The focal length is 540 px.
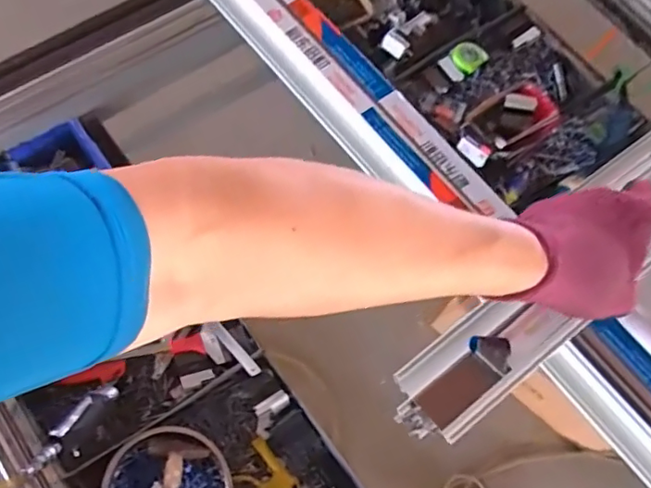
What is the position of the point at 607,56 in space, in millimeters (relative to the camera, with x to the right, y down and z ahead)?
(714, -475, 1597)

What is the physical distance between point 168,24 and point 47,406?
674 mm

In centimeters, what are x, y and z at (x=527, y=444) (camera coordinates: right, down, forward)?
(53.4, 54.4, 150.1)

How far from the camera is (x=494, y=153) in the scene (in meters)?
1.129

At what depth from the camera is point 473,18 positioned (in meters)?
1.379

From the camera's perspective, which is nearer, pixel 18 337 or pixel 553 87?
pixel 18 337

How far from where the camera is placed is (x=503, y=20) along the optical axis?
1384 millimetres

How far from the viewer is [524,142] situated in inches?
45.90

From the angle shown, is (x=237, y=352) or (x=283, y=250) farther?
(x=237, y=352)

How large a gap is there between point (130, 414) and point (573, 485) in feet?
3.507

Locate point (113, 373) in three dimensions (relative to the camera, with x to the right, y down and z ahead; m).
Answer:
(-0.375, 0.229, 0.902)

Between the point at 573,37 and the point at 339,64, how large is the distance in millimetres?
1203

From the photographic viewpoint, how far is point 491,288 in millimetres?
369

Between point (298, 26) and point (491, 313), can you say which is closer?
point (491, 313)

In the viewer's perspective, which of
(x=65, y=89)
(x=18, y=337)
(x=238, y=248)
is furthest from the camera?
(x=65, y=89)

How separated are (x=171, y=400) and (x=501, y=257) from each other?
0.732 meters

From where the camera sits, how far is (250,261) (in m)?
0.274

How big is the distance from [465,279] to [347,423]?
121.8 cm

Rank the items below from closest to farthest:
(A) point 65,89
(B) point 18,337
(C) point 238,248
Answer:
1. (B) point 18,337
2. (C) point 238,248
3. (A) point 65,89

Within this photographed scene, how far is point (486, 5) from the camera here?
1392 millimetres

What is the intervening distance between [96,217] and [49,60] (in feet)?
2.428

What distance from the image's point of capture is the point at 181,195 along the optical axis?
25.2cm

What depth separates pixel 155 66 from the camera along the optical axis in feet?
3.057
